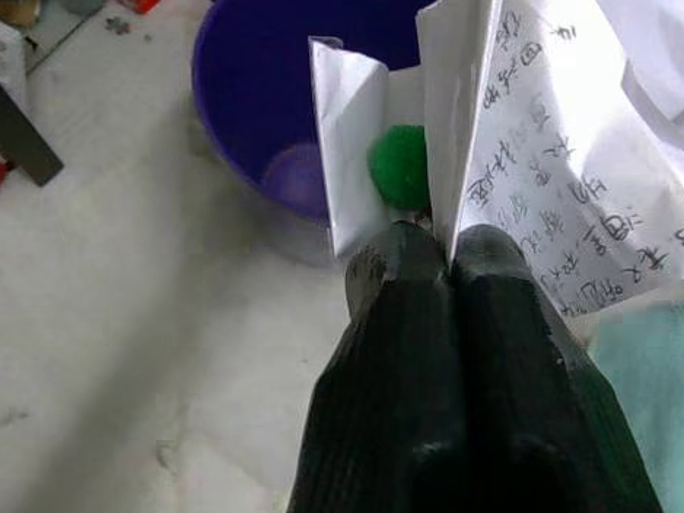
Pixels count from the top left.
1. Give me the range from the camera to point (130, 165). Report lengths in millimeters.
796 mm
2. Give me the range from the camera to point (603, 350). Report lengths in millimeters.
412 mm
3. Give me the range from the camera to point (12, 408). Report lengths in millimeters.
699 mm
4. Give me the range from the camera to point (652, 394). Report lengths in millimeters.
367 mm
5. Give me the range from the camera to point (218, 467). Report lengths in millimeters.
707 mm
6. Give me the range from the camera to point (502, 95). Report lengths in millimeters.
105 mm
